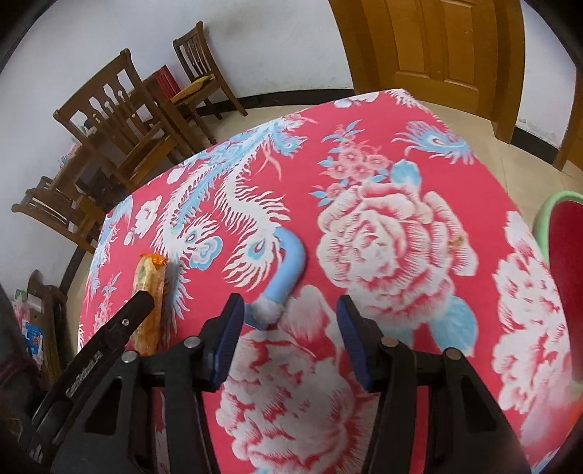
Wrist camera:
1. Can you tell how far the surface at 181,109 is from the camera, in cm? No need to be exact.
120 centimetres.
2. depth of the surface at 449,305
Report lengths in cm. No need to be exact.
11 centimetres.
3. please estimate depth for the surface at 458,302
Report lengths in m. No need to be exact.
0.11 metres.
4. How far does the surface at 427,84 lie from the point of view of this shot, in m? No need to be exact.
0.90 metres.
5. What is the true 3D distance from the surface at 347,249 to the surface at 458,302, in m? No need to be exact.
0.09 metres.
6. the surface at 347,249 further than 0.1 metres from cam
Yes.
